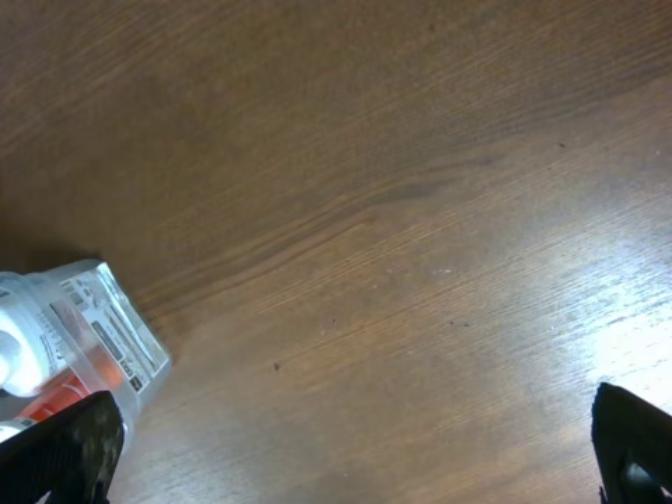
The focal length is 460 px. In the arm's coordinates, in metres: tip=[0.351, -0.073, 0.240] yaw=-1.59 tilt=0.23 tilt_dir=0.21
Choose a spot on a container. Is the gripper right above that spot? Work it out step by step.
Container: at (67, 300)
Spot straight below the gripper: (358, 230)
Offset right in the image ≈ -0.183 m
Offset up in the image ≈ -0.038 m
Image right, in the arm's axes = (cos(yaw), sin(yaw)) = (cos(-1.59), sin(-1.59)) = (-0.019, -1.000)
Image up, in the arm's axes = (-sin(yaw), cos(yaw)) = (1.000, -0.019)
Move = offset right * image right + offset up * image up = -0.183 * (-0.019, -1.000) + (-0.038) * (1.000, -0.019) = (-0.035, 0.184) m
New position = tip + move = (0.351, -0.073) + (-0.035, 0.184) = (0.316, 0.111) m
Length of the move = sqrt((-0.035)^2 + 0.184^2) = 0.187 m
Lined up (within 0.02 m)? 0.187 >= 0.02, so no
